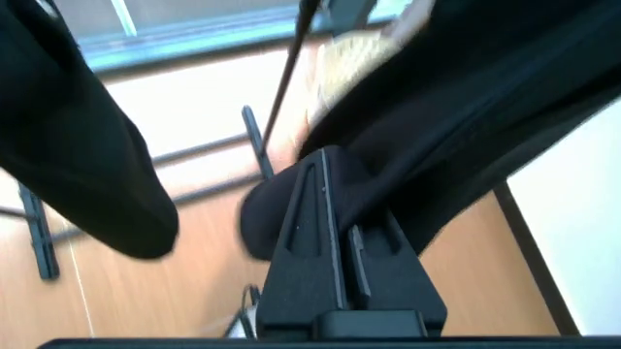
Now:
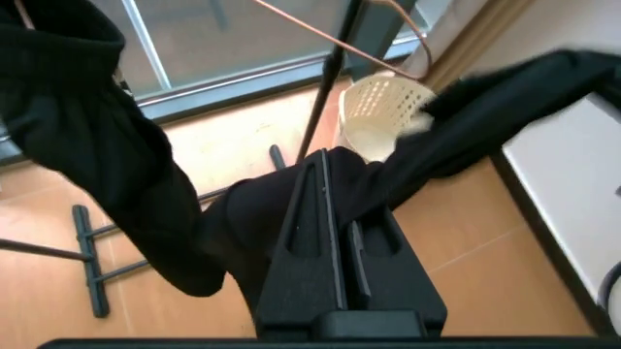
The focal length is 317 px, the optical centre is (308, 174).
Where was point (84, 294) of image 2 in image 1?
[29, 255]
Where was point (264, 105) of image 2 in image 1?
[237, 60]
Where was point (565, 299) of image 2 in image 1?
[524, 273]
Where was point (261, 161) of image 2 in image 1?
[232, 122]
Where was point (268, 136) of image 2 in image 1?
[239, 95]
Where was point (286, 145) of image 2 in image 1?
[258, 106]
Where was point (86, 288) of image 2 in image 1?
[31, 248]
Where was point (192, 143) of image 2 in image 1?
[156, 97]
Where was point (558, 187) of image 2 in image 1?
[531, 166]
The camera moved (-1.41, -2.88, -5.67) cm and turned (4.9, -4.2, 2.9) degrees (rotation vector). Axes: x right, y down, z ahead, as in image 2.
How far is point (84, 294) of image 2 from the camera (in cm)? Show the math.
In image 1: (29, 255)
Lens distortion: small
With the camera's turn undone = (29, 255) rotated by (-4.9, 4.2, -2.9) degrees = (66, 292)
Disparity in x = 66 − 84 = -18 px
Pixels from centre = 66 − 308 = -242 px
Depth = (focal length × move right − pixels from centre × move ahead) / disparity = (317 × (-1.41) − (-242) × (-5.67)) / (-18) = (-446.97 − 1372.14) / (-18) = -1819.11 / (-18) = 101.1 cm
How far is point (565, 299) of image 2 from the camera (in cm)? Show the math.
In image 1: (524, 273)
Lens distortion: small
With the camera's turn undone = (524, 273) rotated by (-4.9, 4.2, -2.9) degrees = (573, 297)
Disparity in x = 573 − 565 = 8 px, too small to triangulate
Depth ≈ 126.0 cm
